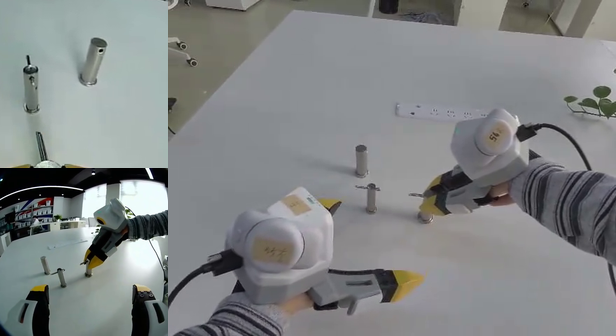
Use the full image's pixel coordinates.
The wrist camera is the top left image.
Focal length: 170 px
How far does the cotter pin at (x=41, y=143) lie from the point of view of this shot in cm?
16.8 cm
Could you estimate how far the spot at (x=95, y=151) is from the camera in cm?
17.7 cm
Quick one: depth of the spot at (x=96, y=142) in cm?
18.4 cm
Compute the depth of the spot at (x=37, y=121) in camera coordinates. In cm, please.
18.4 cm
Along the viewing direction, how far away is the spot at (x=167, y=55) in cm?
34.6 cm
